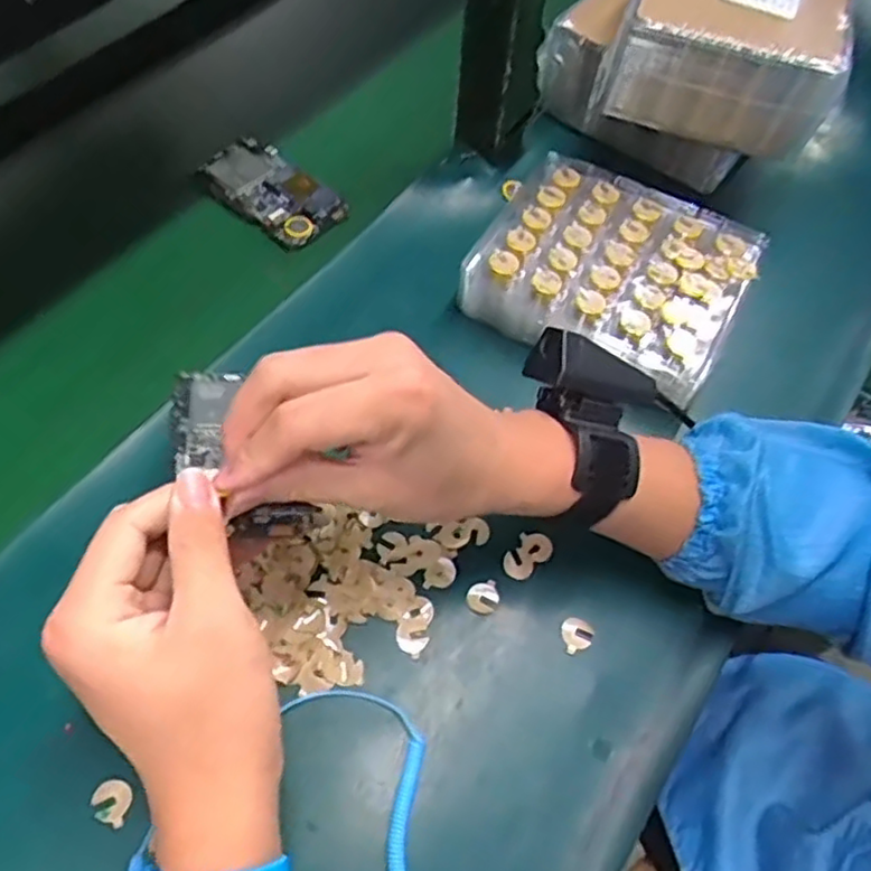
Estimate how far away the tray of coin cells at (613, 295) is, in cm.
52.2
